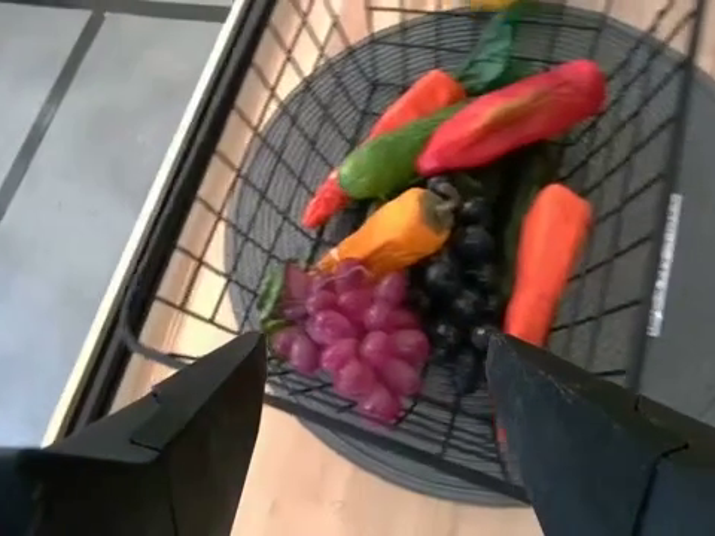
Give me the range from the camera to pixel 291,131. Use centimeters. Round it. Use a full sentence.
The z-distance from the camera to pixel 291,131 is 39cm.
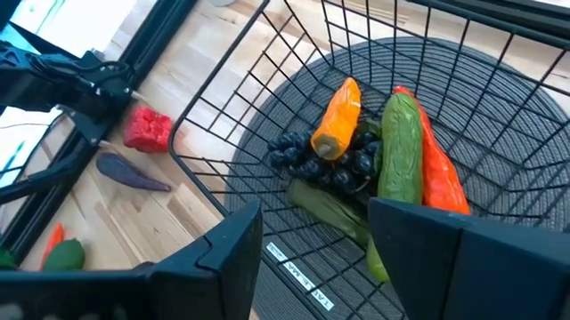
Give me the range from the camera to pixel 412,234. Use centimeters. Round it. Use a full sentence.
The z-distance from the camera to pixel 412,234 is 8cm.
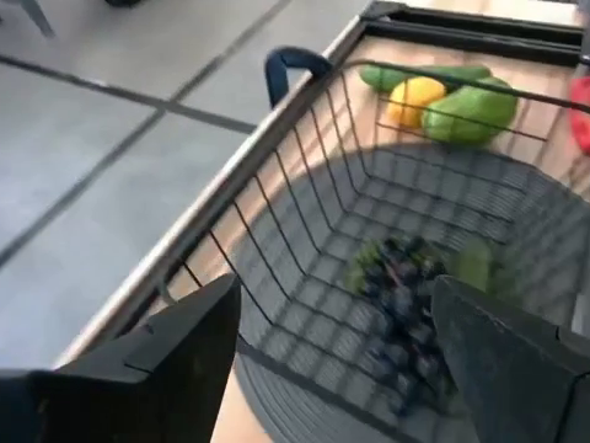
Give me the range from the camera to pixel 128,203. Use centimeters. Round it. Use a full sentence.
The z-distance from the camera to pixel 128,203 is 168cm.
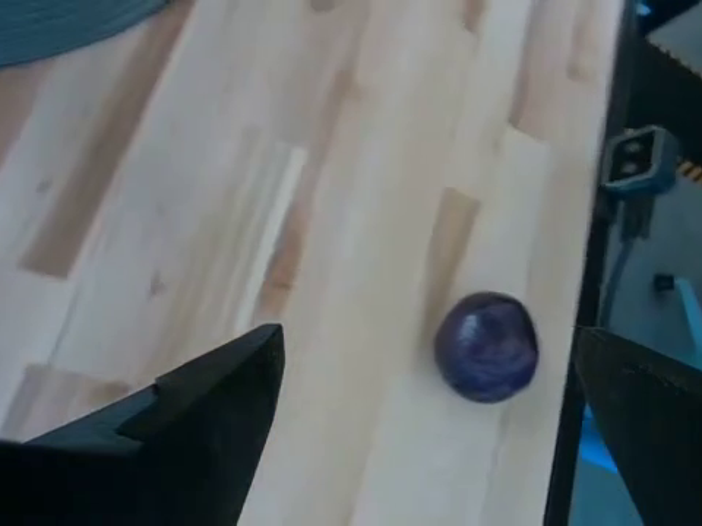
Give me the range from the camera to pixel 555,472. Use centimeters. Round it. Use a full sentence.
The z-distance from the camera to pixel 555,472 is 32cm.
